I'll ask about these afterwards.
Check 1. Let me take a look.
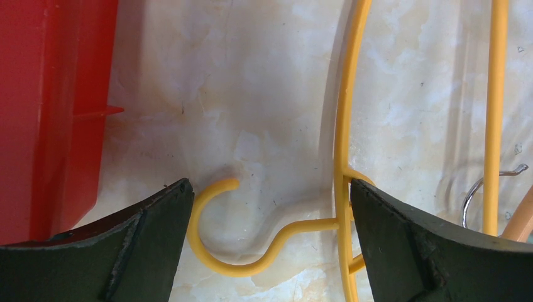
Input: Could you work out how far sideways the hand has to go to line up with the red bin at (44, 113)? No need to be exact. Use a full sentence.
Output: The lateral shift required before the jaws line up with the red bin at (44, 113) is 6 centimeters left.
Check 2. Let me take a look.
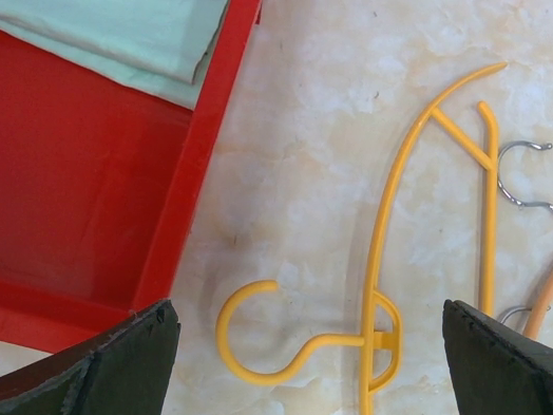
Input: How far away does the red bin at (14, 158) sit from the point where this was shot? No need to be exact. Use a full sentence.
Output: The distance from the camera to the red bin at (14, 158) is 27 centimeters.
